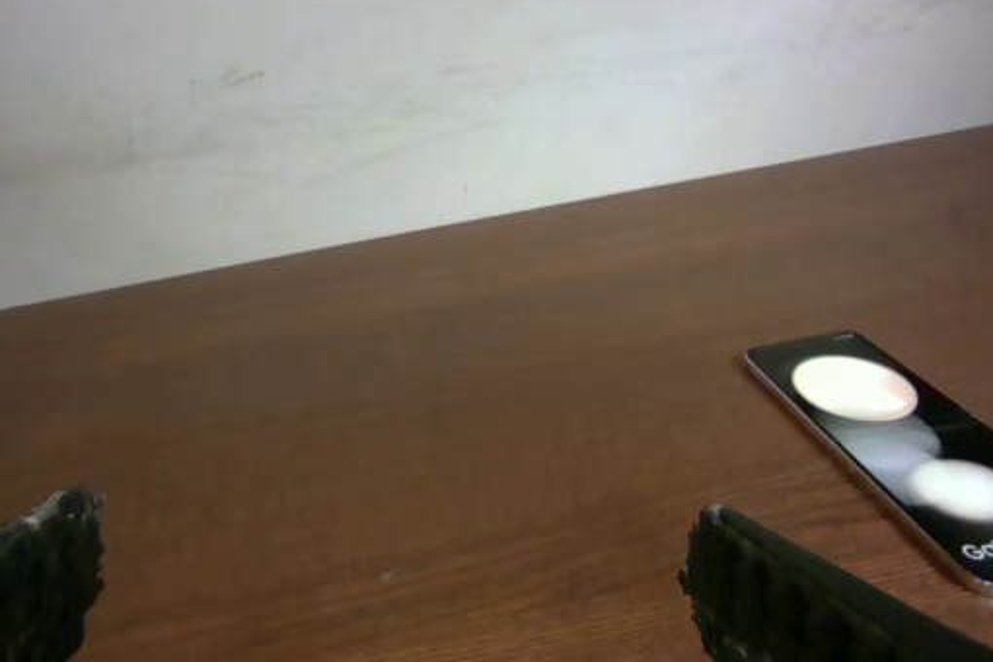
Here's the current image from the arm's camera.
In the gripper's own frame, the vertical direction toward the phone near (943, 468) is down.
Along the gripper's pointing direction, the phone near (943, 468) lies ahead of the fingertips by 16.1 centimetres.
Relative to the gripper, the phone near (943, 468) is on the right.
